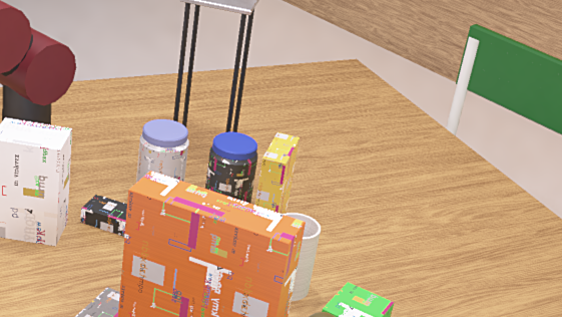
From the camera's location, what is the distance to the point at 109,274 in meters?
1.444

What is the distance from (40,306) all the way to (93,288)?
8.3cm

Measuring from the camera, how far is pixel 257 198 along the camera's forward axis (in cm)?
150.8

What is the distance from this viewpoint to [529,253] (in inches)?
65.58

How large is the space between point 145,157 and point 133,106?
0.390 m

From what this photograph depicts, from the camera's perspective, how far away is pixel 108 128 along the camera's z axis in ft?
6.007

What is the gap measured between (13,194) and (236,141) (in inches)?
14.46

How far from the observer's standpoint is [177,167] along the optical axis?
1562 mm

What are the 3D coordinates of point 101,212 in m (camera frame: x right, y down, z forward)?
(-0.275, 0.082, 1.532)

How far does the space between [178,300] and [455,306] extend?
0.498 meters

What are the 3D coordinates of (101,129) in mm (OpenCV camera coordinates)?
(-327, -52, 1824)

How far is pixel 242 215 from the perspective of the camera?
1134mm

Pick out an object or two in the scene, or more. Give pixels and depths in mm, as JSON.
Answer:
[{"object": "jar", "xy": [232, 166], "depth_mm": 1591}, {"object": "box", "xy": [360, 313], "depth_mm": 1400}]

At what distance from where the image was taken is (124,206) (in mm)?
1557

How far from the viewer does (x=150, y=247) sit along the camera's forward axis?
116.9cm
